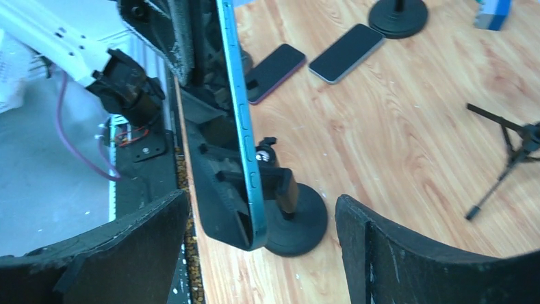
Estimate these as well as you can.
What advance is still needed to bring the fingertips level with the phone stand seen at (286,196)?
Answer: Around 4.9 centimetres
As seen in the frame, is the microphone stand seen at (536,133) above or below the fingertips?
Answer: Above
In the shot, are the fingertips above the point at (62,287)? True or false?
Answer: True
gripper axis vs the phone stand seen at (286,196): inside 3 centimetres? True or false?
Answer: False
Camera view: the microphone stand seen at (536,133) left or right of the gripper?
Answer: Right
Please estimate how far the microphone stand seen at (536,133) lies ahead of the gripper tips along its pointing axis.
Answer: Around 17.2 centimetres
